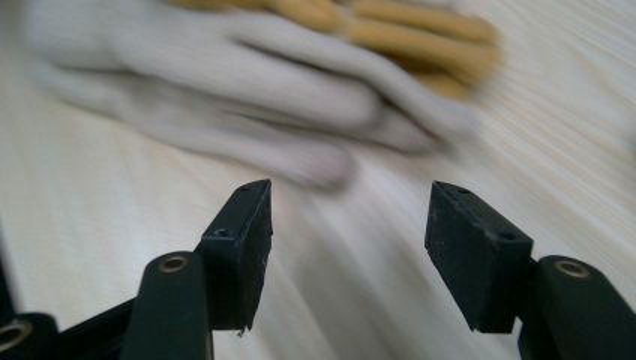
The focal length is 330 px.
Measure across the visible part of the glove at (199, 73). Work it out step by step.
True size ≈ 18.2 cm
Edges: (27, 21), (434, 144)
Size in the image = √((434 - 27)² + (144 - 21)²) = 425 px
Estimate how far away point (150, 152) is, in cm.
15.0
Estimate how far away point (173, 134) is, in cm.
14.6
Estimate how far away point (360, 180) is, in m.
0.135
